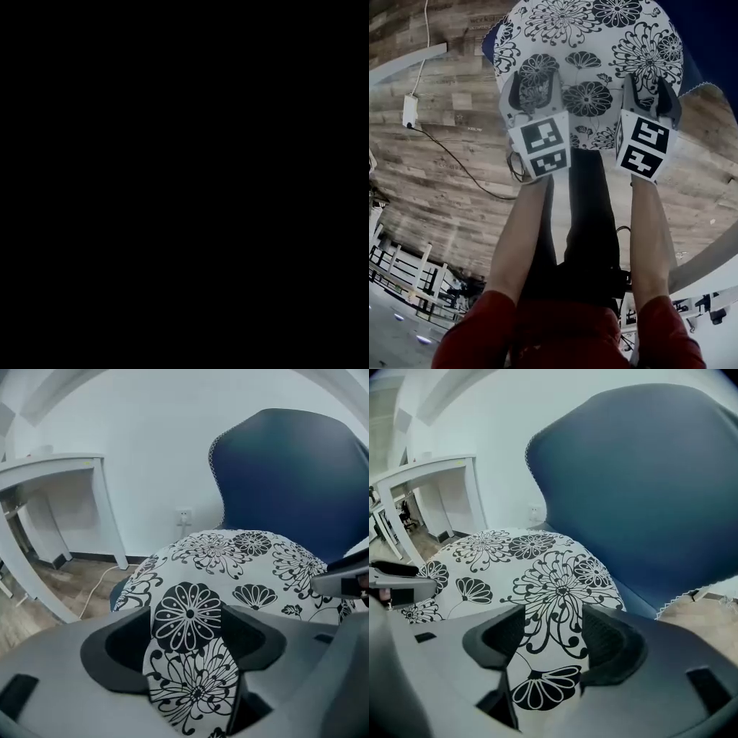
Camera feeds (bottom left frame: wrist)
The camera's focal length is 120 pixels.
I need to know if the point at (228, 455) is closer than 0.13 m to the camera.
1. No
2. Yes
1. No
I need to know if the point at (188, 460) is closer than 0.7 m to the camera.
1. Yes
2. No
1. Yes
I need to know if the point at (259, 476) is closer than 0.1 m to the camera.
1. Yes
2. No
2. No
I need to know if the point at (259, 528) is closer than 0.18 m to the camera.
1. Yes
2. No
2. No
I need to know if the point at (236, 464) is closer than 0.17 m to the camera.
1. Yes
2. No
2. No
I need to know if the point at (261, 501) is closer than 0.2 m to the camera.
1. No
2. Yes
1. No
